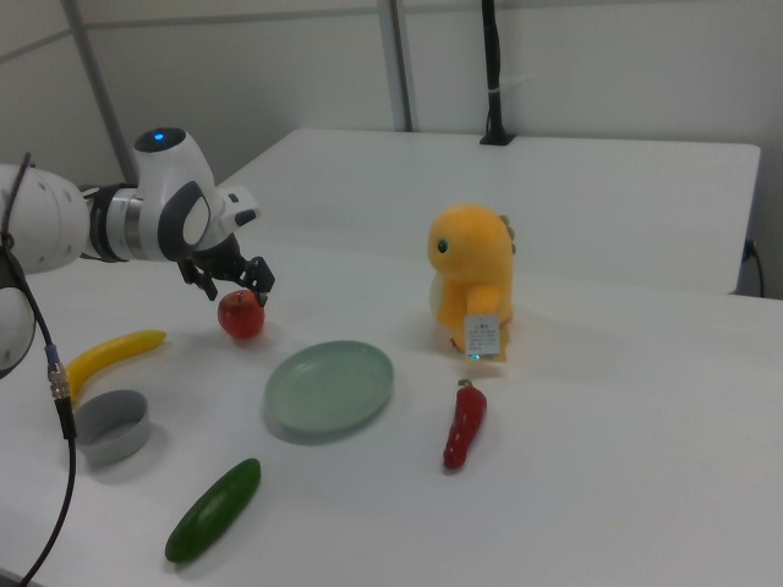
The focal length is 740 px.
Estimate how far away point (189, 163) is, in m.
0.991
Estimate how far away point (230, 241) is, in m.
1.128
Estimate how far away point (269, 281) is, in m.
1.195
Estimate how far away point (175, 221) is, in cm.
95.2
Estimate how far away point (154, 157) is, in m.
0.964
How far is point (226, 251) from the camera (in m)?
1.127
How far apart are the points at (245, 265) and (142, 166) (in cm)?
25.0
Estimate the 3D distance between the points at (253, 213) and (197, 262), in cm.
11.7
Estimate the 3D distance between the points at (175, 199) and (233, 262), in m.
0.202
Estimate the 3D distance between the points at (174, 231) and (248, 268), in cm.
22.3
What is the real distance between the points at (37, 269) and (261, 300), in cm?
50.3
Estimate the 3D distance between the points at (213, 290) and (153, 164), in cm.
33.4
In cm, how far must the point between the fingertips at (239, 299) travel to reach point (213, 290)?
4.6
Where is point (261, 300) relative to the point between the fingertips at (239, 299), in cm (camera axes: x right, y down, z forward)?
4.2, 0.2, -3.0
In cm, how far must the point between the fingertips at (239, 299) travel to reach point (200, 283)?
7.1
